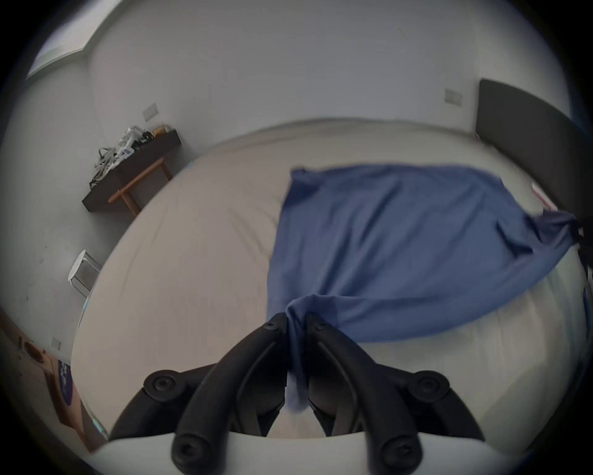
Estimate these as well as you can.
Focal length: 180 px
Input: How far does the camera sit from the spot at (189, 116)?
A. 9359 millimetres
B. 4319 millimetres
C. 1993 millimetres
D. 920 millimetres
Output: D.
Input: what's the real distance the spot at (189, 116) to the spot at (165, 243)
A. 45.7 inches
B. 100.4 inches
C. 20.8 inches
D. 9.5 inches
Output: A.
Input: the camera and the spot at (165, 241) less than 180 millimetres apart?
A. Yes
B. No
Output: B.
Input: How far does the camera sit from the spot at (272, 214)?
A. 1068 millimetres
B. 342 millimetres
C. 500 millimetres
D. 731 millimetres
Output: B.
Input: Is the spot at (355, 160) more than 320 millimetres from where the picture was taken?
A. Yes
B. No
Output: A.
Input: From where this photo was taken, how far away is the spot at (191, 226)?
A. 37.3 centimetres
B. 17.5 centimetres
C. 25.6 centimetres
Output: A.
